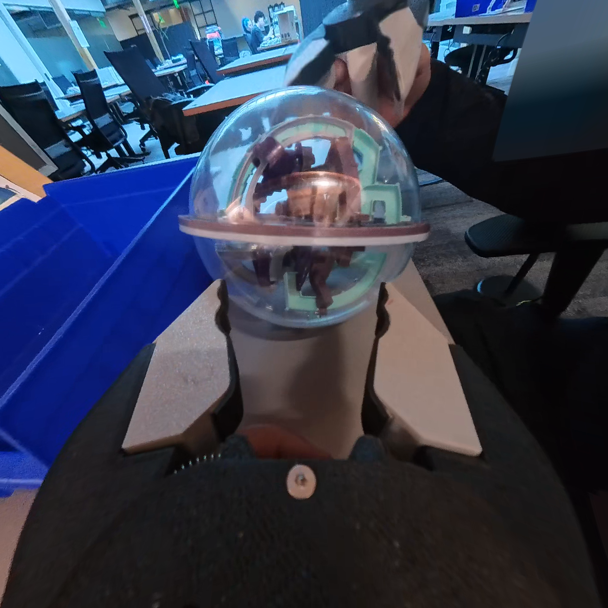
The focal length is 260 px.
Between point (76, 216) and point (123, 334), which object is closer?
point (123, 334)

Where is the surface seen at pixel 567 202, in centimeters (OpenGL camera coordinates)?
(30.7, 11.8, -29.8)

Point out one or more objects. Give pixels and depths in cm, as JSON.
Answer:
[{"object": "table", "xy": [296, 378], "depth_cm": 19.7}, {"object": "chair", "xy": [513, 237], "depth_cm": 35.3}, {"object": "maze ball", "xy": [302, 210], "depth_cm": 12.1}, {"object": "blue plastic bin", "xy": [98, 263], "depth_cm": 35.6}]

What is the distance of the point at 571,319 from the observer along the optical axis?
35.8 cm

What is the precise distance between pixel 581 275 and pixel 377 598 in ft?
1.89

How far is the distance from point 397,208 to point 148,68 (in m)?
2.64

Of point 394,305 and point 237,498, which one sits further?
point 394,305

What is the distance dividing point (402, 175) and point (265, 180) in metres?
0.07

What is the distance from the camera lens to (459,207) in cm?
160.7

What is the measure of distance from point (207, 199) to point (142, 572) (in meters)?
0.13

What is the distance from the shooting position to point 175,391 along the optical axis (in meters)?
0.07

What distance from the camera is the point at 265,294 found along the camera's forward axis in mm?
134

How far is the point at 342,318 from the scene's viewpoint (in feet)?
0.48

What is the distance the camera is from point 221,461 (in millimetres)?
54

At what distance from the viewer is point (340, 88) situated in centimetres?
25.0

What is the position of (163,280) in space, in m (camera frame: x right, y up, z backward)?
(-0.111, 0.019, -0.201)

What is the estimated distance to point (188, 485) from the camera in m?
0.05

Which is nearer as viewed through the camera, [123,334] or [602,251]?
[123,334]
